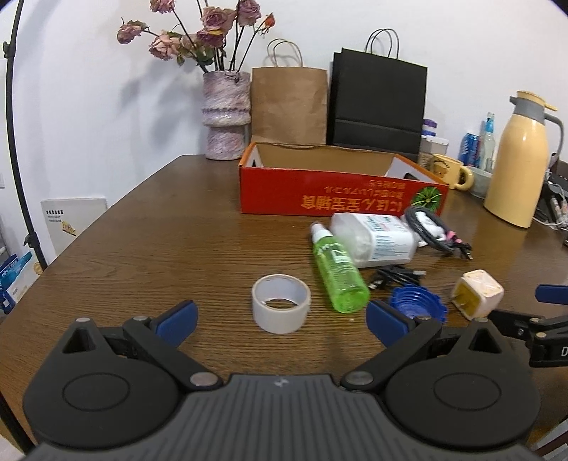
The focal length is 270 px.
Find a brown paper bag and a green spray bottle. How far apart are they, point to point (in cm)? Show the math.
Brown paper bag: pixel (288, 103), depth ≈ 63.9 cm
Green spray bottle: pixel (339, 274), depth ≈ 21.7 cm
Difference across the image ≈ 38.6 cm
Depth difference = 63.9 - 21.7 = 42.2 cm
Total distance = √(difference across the image² + depth difference²) = √(38.6² + 42.2²) = 57.2 cm
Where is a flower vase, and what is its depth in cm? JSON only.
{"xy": [224, 116], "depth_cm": 59.6}
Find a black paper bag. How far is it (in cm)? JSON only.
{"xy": [378, 106], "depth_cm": 59.6}
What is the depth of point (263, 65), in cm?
63.7
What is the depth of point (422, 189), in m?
0.358
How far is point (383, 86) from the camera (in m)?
0.571
